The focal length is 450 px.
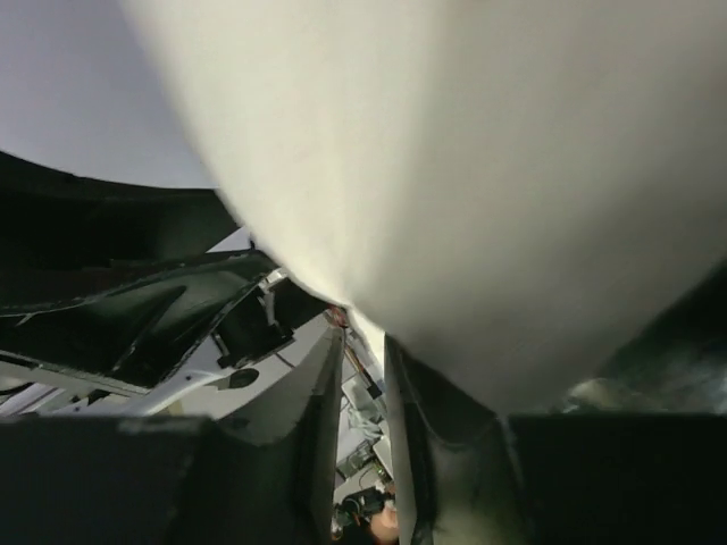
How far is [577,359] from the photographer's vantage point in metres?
0.096

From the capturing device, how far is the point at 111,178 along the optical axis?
627 millimetres

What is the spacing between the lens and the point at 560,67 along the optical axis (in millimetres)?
68

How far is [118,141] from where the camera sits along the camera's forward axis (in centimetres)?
59.5

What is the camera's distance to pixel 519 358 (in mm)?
105

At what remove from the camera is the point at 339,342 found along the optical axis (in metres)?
0.126

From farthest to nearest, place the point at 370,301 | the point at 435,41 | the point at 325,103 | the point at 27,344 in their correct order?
1. the point at 27,344
2. the point at 370,301
3. the point at 325,103
4. the point at 435,41

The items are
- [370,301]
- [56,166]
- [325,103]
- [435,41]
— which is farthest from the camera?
[56,166]

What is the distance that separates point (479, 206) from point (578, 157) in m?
0.022

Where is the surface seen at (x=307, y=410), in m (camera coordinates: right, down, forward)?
(-0.011, 0.023, 0.078)

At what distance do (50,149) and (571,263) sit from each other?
0.667 meters

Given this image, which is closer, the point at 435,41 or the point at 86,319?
the point at 435,41

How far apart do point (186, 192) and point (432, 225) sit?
13.7 centimetres

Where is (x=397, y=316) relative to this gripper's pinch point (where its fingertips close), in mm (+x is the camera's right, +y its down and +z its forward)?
(10, -8, -16)

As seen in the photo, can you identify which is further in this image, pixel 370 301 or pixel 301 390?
pixel 370 301

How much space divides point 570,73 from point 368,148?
5.0cm

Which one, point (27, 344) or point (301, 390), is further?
point (27, 344)

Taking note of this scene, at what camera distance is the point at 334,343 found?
0.123 metres

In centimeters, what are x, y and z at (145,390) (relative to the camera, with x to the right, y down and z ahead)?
(-9.8, 5.0, 19.4)

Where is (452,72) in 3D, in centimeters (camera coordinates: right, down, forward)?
(1.5, -3.7, 8.0)

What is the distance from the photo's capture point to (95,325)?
17.8cm

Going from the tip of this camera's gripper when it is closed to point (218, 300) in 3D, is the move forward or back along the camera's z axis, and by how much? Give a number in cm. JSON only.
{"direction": "forward", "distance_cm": 3.9}

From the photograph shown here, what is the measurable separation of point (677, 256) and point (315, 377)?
0.233ft

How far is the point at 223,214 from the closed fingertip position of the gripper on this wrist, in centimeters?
10.0

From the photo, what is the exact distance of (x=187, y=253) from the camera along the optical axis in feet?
0.716

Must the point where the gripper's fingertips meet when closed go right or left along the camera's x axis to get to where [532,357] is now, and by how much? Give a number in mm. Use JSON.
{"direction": "right", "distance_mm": 40}

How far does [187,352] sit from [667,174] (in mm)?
185
